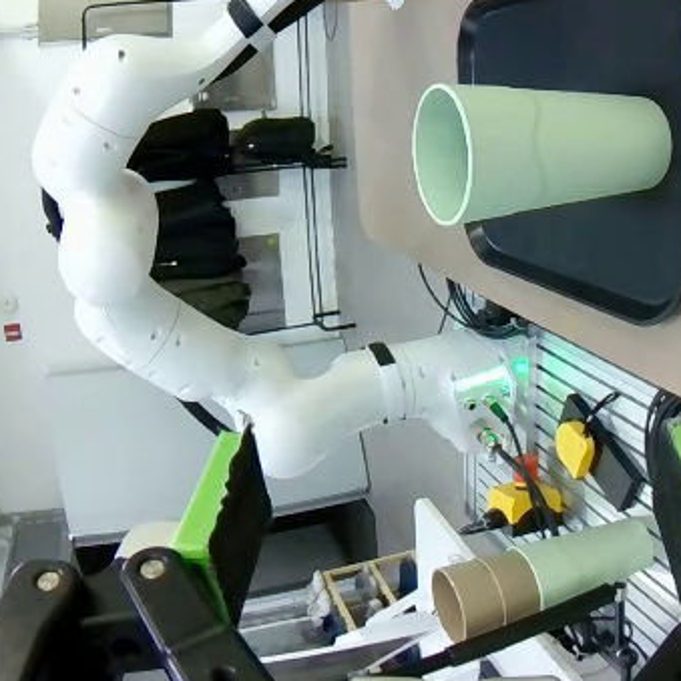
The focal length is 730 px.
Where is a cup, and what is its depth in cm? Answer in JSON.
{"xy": [499, 149], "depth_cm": 40.9}
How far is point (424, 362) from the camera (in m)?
0.99
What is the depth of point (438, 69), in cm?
81.7
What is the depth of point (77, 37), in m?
3.67
